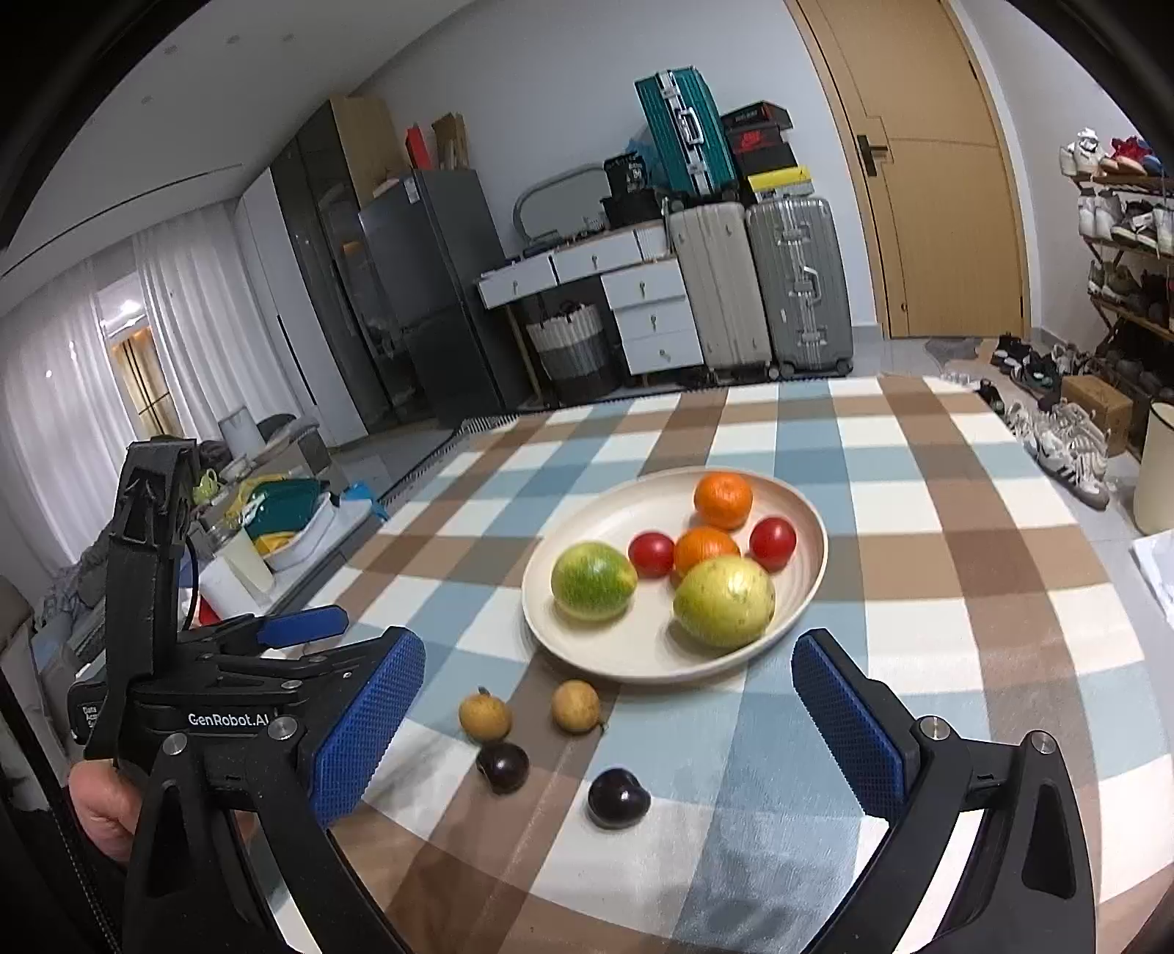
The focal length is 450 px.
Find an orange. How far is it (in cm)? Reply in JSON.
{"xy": [723, 498], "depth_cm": 33.3}
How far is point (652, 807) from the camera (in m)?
0.19
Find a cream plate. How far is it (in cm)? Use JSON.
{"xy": [637, 647], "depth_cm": 27.7}
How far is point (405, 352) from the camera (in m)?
2.81
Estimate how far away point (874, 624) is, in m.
0.23
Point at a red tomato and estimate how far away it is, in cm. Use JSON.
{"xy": [772, 541], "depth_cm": 28.6}
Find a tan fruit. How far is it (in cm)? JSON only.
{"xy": [486, 720], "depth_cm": 23.6}
